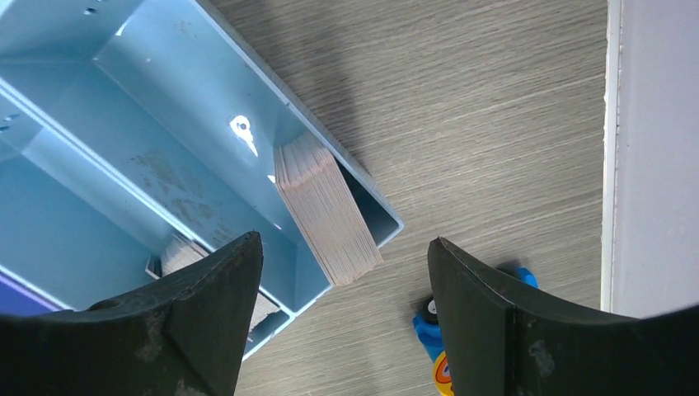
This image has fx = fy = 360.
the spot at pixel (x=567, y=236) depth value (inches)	10.5
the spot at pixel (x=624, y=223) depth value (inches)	10.6
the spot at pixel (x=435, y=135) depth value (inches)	8.9
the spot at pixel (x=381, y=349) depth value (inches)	11.6
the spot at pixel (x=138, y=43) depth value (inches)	7.5
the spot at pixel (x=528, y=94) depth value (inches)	8.7
